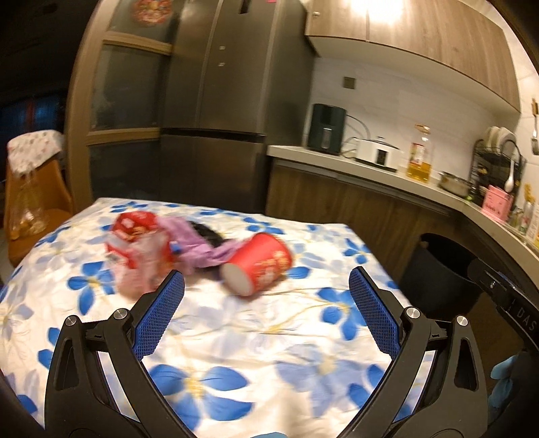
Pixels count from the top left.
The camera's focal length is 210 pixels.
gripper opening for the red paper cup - 61 millimeters
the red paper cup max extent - 96 millimeters
